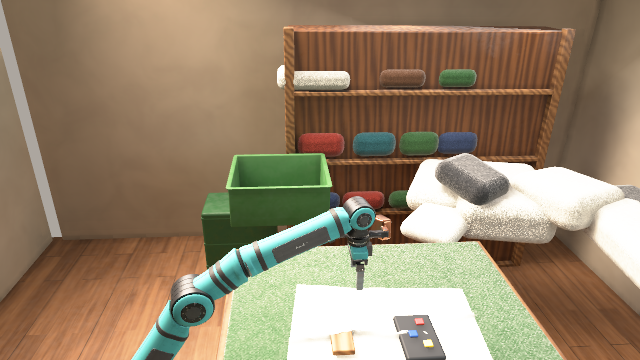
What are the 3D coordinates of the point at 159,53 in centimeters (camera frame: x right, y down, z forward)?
(-111.6, -88.0, 314.9)

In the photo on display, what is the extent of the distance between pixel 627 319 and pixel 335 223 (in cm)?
263.6

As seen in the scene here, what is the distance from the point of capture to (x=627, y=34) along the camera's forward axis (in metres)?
3.008

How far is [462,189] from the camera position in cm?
240.9

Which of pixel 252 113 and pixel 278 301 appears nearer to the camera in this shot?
pixel 278 301

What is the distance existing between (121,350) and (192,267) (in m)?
0.843

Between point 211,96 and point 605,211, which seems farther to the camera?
point 211,96

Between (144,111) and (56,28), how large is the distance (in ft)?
2.482

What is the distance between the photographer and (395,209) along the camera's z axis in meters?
3.166

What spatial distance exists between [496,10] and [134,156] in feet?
9.394

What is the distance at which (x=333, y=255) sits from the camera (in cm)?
214.9

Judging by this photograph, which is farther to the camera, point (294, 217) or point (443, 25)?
point (443, 25)

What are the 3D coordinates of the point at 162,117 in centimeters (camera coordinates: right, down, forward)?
(-116.1, -46.1, 333.7)

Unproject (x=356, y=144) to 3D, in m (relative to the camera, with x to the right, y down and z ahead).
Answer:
(0.237, -0.230, 2.934)

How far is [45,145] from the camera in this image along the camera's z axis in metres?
3.352

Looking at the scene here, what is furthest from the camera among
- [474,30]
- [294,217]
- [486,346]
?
[474,30]

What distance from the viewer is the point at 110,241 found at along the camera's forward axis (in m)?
3.678

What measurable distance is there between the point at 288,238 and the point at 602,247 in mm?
1698

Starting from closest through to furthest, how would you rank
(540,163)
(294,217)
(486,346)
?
(486,346) → (294,217) → (540,163)

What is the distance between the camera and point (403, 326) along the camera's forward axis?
5.523 feet

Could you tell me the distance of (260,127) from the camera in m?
3.429

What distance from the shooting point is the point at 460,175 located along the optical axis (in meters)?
2.430

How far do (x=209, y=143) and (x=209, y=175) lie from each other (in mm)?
267
